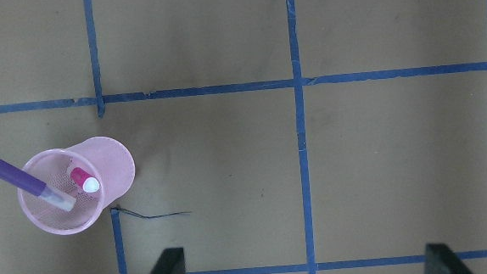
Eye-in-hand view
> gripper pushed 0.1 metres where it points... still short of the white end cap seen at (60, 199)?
yes
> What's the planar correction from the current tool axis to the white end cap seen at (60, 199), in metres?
left 0.230, down 0.052
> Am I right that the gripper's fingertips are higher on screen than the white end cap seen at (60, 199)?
no
